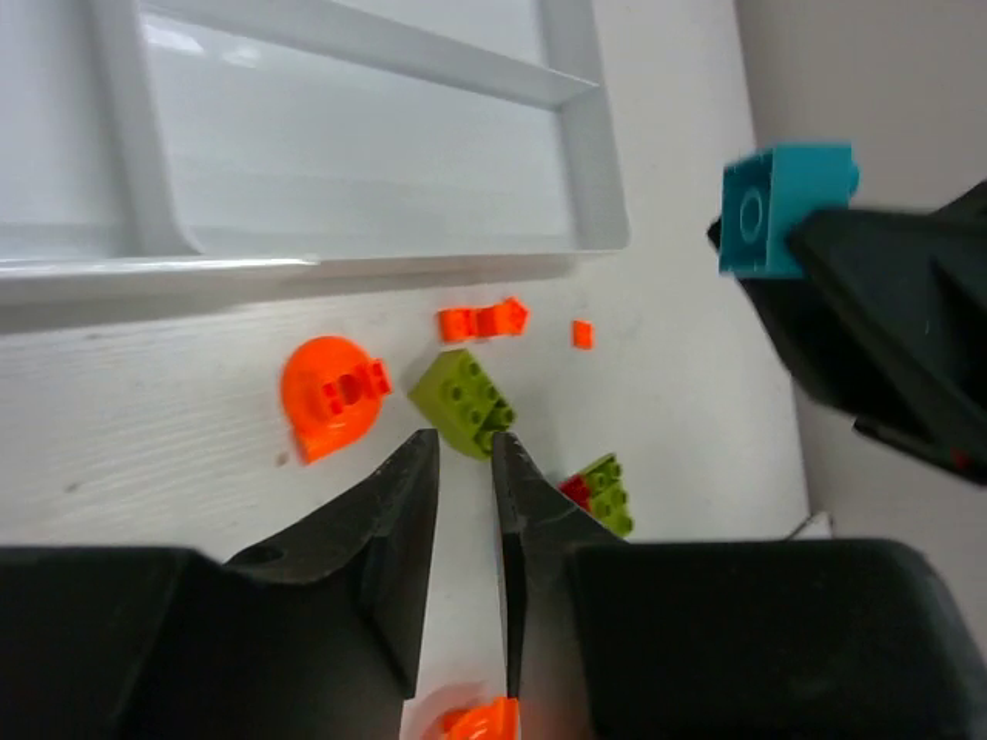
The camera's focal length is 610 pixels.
Taking the lime green brick at [454, 393] as reference, the white tray at [286, 137] appears on the left side in the photo.
The vertical direction in the picture that takes the white tray at [286, 137] to the translucent orange round lego at [333, 389] is down.
Relative to the gripper, the translucent orange round lego at [333, 389] is on the left.
the on-screen vertical direction for getting the white tray at [286, 137] to the lime green brick at [454, 393] is down
